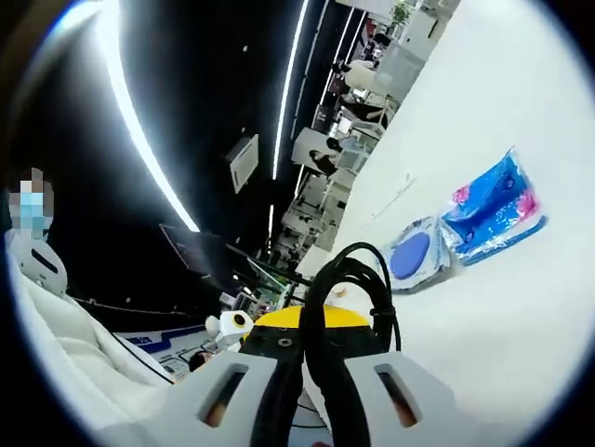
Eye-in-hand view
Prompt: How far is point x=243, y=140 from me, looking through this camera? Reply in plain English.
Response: Point x=243, y=140 sits about 11.1 feet away.

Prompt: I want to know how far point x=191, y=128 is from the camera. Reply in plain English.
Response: It's 6.6 feet away.

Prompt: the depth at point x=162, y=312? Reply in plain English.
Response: Estimated at 8.9 feet.

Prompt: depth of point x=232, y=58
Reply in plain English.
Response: About 6.2 feet from the camera.

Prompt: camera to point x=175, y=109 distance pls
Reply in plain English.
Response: Estimated at 5.3 feet.

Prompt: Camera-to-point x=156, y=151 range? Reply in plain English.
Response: About 5.5 feet from the camera.

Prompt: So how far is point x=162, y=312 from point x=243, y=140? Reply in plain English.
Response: The distance is about 12.3 feet.

